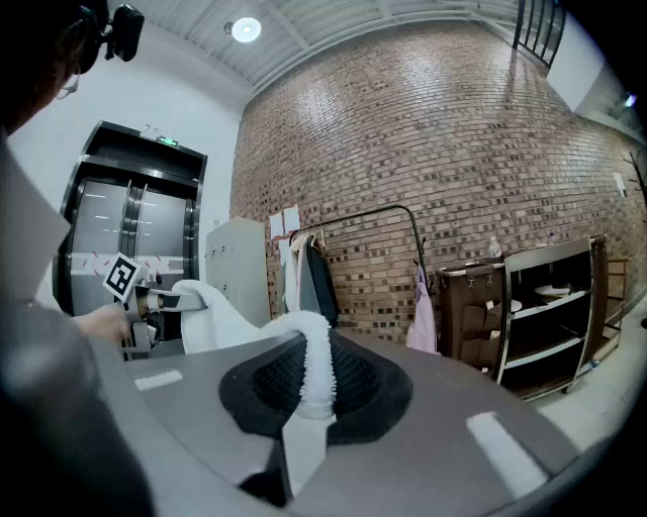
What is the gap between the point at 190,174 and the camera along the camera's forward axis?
1.895 meters

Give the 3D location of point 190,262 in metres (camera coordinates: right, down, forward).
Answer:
(-1.988, 0.110, 1.901)

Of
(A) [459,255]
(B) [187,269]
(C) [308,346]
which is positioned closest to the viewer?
(C) [308,346]

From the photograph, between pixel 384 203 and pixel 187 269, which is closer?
pixel 384 203

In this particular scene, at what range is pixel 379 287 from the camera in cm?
120.7

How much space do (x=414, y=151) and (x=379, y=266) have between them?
3.463 feet

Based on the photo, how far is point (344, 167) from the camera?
4.579ft

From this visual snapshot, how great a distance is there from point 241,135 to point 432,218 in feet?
12.489

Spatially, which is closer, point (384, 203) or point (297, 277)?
point (297, 277)

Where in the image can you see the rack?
[359,214]

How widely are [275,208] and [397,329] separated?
6.088 ft

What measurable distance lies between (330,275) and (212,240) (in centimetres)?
168.0

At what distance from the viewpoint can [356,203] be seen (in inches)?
52.27

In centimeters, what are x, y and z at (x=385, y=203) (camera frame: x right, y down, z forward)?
(53.7, -43.3, 119.9)

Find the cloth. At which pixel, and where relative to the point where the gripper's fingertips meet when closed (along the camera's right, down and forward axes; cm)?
(315, 369), offset (0.3, 2.9, -1.2)

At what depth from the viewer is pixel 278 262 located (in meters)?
1.784

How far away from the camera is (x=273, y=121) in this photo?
205.0 cm

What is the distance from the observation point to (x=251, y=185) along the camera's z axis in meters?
2.164

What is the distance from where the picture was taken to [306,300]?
38.13 inches
